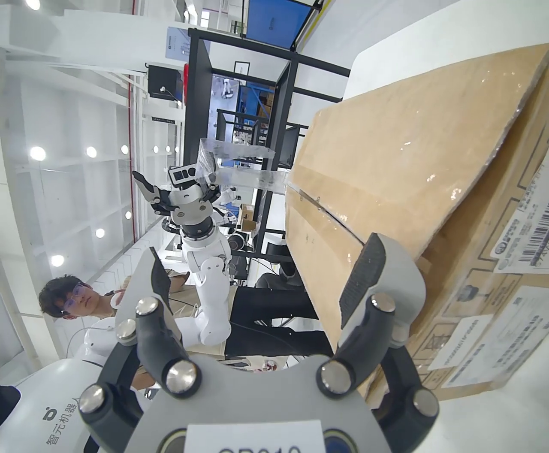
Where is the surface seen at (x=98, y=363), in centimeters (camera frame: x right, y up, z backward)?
(-36.2, -30.0, -41.6)

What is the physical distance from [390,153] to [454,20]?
0.330 m

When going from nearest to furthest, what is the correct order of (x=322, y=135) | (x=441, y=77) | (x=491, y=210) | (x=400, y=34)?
(x=491, y=210) < (x=441, y=77) < (x=322, y=135) < (x=400, y=34)

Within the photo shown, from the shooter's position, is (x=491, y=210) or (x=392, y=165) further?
(x=392, y=165)

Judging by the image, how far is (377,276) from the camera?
80 millimetres

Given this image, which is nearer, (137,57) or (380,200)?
(380,200)

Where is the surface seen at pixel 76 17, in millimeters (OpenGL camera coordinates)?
(-2535, 2706, -2345)

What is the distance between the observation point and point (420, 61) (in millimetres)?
332

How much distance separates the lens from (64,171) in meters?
3.592

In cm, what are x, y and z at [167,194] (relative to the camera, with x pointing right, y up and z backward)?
(-17.2, 4.4, -34.9)

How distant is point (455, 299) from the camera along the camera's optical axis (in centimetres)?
11.1

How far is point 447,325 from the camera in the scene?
12.0 centimetres

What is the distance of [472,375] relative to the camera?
0.151 meters

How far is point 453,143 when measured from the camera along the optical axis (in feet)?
0.345

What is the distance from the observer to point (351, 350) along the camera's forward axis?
0.210 feet

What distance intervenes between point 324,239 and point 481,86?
0.175 m

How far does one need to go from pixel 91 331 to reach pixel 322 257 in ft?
1.874

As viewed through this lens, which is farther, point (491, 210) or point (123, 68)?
point (123, 68)

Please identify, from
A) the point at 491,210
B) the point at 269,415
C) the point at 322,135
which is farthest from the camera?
the point at 322,135

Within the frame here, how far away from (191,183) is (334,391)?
398 mm

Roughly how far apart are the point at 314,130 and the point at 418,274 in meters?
0.307

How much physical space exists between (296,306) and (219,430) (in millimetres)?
1033

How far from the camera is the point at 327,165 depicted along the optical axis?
10.01 inches
